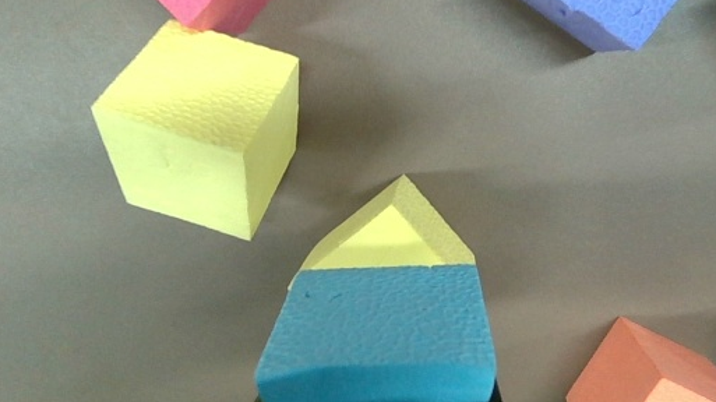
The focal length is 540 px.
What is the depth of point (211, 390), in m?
0.323
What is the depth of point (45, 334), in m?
0.320
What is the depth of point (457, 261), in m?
0.235
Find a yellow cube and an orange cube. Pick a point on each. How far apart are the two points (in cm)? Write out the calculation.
Yellow cube: at (197, 120), depth ≈ 20.5 cm
Orange cube: at (646, 391), depth ≈ 24.2 cm
Difference in the image plane ≈ 22.1 cm
Depth difference = 24.2 − 20.5 = 3.7 cm
Distance = √(difference in the image plane² + depth difference²) = √(22.1² + 3.7²) = 22.4 cm
